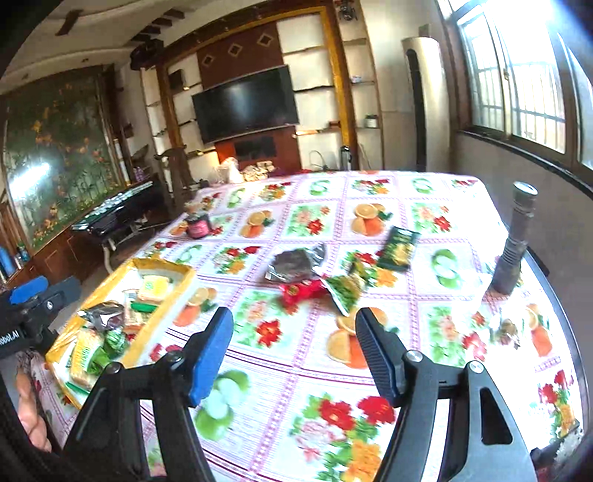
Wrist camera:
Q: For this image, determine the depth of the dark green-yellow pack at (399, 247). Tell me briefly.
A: Its depth is about 333 mm.
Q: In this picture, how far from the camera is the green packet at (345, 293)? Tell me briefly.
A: About 269 mm.
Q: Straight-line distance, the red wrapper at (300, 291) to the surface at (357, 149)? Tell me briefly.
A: roughly 2166 mm
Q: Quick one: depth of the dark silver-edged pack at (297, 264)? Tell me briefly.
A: Approximately 322 mm.
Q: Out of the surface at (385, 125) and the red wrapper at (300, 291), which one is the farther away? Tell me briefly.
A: The surface at (385, 125) is further away.
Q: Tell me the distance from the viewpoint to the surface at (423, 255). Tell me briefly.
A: Close to 319 mm.
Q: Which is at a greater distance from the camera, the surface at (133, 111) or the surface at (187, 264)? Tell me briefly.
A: Probably the surface at (133, 111).
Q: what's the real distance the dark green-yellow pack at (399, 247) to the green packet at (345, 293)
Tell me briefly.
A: I'd say 135 mm.
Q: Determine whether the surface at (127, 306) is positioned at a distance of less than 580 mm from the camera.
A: yes
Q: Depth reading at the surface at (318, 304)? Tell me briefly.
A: It's 286 mm away.
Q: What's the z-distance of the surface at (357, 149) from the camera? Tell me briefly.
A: Approximately 2066 mm.
